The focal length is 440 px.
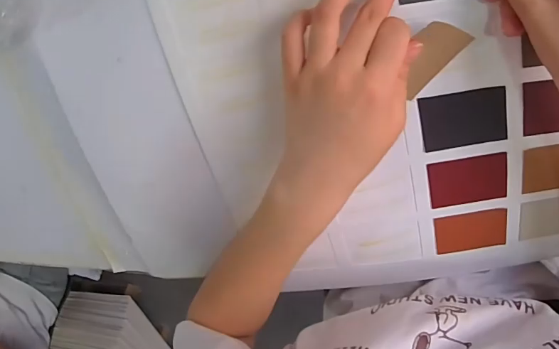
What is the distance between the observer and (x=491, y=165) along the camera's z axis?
0.326 metres

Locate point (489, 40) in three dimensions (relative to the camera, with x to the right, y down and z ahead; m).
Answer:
(0.145, -0.093, 0.268)

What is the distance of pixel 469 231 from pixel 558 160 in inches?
4.13

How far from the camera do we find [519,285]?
0.391 m

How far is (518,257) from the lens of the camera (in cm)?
37.9

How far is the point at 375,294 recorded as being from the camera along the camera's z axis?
466 millimetres

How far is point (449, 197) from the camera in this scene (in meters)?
0.352

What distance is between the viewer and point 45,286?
864 mm

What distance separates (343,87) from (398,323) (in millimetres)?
173

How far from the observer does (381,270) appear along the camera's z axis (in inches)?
16.47

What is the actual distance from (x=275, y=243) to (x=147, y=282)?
5.713 feet

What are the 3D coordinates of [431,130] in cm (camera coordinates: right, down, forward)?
(11.6, -3.3, 31.9)

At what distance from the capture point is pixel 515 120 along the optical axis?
0.299m

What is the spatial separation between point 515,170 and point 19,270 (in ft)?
3.112

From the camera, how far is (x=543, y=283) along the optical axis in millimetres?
381

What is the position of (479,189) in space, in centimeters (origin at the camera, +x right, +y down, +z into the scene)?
(16.7, 1.5, 34.1)
